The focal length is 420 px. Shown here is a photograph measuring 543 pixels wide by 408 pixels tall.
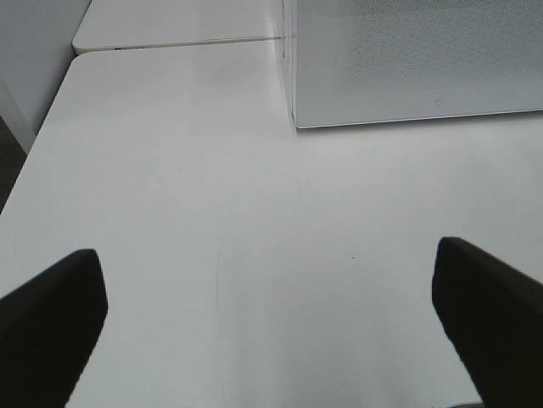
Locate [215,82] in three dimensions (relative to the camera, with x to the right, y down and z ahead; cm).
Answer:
(-8.1, -15.2, 62.4)

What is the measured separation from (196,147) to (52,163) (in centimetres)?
17.9

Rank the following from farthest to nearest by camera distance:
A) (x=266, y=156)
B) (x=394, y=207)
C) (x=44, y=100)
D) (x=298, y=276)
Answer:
(x=44, y=100), (x=266, y=156), (x=394, y=207), (x=298, y=276)

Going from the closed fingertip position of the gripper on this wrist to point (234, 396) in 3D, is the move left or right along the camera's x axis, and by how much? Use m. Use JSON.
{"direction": "left", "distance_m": 0.027}

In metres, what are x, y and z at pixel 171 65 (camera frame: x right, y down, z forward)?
(-0.155, -0.190, 0.665)

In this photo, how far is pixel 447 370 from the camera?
329 mm

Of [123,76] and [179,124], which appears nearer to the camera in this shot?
[179,124]

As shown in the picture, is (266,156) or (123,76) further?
(123,76)

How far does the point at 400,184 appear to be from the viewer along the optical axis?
461 millimetres

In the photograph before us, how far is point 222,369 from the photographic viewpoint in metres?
0.339

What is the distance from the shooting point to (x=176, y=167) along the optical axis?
19.88 inches

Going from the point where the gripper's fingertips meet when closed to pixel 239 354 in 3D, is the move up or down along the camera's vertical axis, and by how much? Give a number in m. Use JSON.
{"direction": "down", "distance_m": 0.107}

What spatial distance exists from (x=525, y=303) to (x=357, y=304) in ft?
0.974

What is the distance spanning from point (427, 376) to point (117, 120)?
1.564 feet

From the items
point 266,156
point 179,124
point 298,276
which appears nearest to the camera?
point 298,276

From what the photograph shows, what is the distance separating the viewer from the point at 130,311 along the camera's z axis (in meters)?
0.379

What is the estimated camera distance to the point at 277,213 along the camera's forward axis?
44.5 cm

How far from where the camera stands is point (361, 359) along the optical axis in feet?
1.111

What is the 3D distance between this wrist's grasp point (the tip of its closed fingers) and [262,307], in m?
0.265

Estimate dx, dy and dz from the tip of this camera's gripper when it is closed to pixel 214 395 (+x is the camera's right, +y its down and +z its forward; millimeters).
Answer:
(-43, 130, 206)

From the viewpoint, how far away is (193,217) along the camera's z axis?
1.476 feet

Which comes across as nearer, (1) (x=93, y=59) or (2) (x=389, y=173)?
(2) (x=389, y=173)

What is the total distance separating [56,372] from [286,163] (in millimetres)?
413

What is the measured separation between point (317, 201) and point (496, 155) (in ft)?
0.708

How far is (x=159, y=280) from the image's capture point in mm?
399

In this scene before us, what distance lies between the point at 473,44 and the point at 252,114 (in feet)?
0.889

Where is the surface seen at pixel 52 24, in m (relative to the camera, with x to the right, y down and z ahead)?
(-0.348, -0.257, 0.676)
